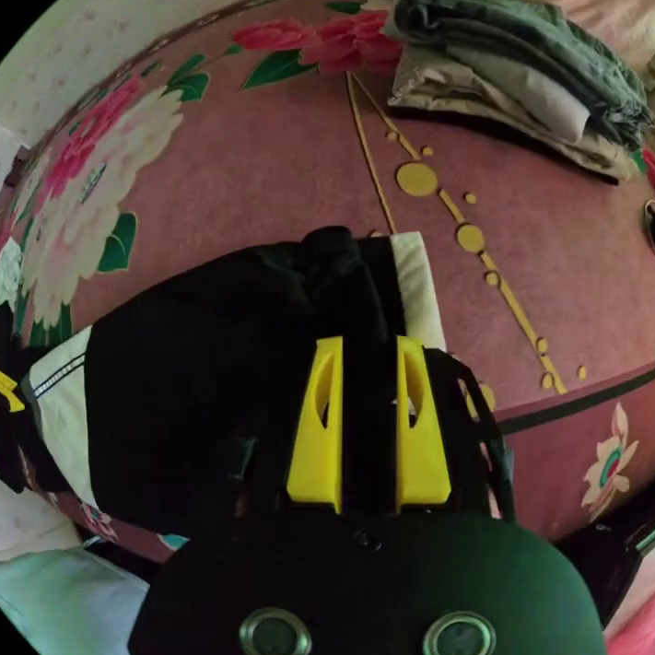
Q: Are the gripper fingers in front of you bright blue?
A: No, the gripper fingers are yellow.
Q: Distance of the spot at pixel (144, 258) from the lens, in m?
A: Around 0.339 meters.
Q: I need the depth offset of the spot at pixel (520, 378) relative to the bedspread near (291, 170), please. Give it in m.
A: Close to -0.089 meters.
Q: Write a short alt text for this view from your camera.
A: A gripper with two pointed jaws reaches over a dark garment with pale trim on a floral-patterned bedspread, with folded clothes stacked nearby.
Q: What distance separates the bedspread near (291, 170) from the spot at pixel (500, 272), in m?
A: The distance is about 0.297 meters.
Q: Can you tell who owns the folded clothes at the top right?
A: I can't tell who owns the folded clothes from this photo.
